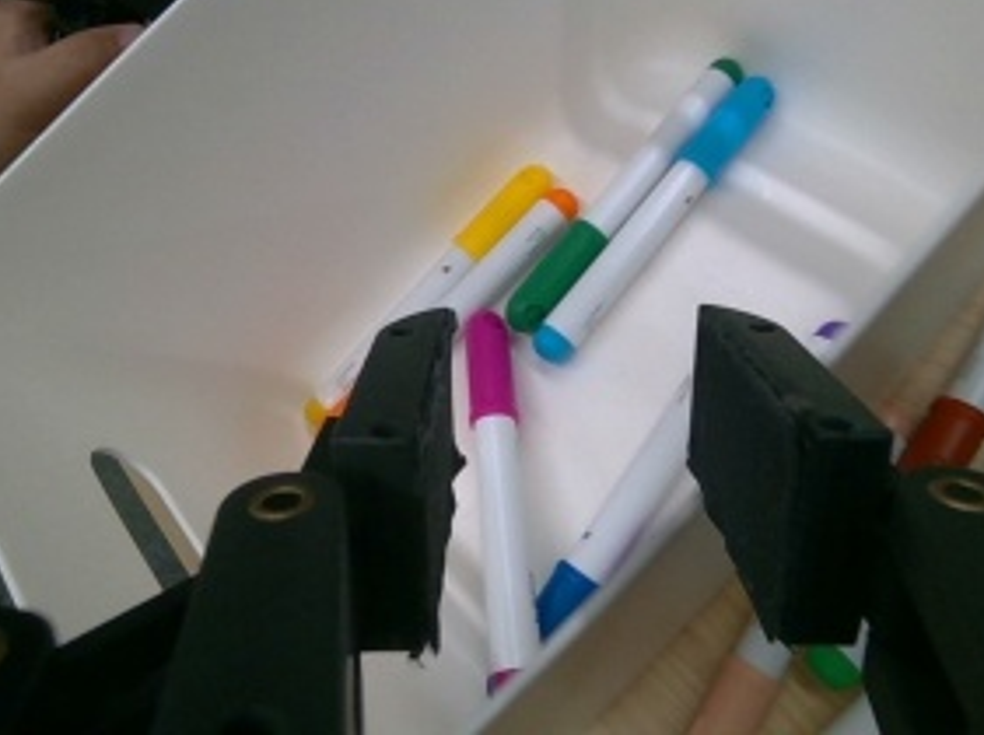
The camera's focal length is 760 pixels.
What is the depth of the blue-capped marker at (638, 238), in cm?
27.9
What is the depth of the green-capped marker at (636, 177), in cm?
29.0
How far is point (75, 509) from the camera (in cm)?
17.4
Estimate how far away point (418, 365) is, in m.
0.09
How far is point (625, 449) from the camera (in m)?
0.26
